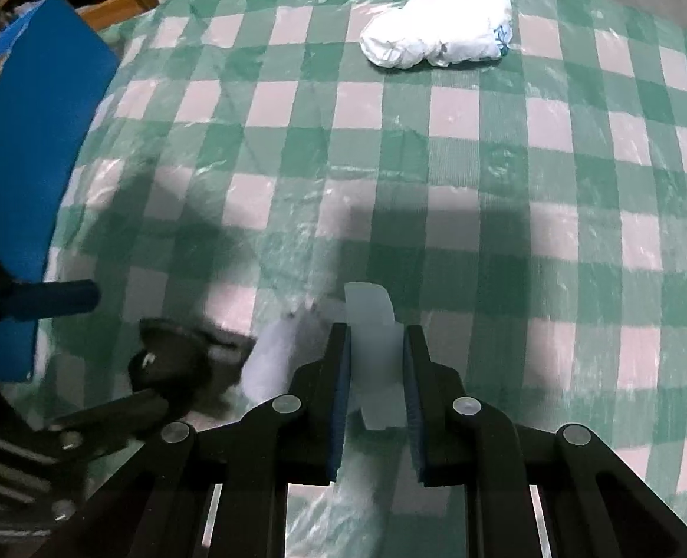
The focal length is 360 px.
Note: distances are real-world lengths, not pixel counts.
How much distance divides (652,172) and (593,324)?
0.355 feet

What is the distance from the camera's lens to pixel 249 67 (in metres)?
0.22

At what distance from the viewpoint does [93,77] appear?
0.23 metres

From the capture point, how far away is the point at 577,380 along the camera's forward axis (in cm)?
15.5

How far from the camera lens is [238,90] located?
0.707 ft

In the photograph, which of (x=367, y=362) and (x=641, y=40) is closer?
(x=367, y=362)

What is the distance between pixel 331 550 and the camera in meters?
0.14

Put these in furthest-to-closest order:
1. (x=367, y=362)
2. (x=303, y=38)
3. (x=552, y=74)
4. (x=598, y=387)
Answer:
(x=303, y=38)
(x=552, y=74)
(x=598, y=387)
(x=367, y=362)

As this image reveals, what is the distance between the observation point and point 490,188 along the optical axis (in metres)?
0.18

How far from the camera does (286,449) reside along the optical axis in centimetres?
7.3

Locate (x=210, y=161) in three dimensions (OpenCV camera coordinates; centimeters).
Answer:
(-8.5, -7.2, 21.1)

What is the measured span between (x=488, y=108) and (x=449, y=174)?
51 mm

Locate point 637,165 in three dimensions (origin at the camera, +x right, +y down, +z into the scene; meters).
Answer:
(0.180, -0.067, 0.162)

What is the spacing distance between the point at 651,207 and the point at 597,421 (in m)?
0.13

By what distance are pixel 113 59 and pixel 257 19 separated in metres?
0.15

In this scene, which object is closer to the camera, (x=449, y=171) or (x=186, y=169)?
(x=449, y=171)

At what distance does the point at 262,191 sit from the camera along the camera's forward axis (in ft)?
0.67

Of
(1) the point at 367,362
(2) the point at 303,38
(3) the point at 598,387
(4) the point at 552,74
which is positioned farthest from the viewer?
(2) the point at 303,38

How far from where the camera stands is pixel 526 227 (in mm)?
176

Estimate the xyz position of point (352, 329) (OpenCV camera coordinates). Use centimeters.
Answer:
(0.3, 1.7, 12.5)

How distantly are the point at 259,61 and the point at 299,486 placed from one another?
262 mm

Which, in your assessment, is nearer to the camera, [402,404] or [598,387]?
[402,404]

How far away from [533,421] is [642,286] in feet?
0.33
